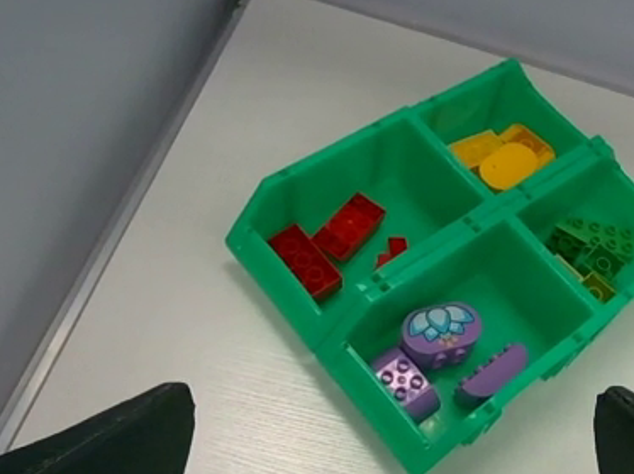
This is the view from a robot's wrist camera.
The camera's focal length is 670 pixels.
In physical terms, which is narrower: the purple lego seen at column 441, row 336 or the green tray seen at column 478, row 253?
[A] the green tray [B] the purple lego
B
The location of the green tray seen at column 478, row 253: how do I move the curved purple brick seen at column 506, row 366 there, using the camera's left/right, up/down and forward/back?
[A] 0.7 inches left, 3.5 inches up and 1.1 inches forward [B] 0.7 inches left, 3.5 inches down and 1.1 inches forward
A
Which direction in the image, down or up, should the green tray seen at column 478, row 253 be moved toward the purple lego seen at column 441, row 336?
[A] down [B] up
A
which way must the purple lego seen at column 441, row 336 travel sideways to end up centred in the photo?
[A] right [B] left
B
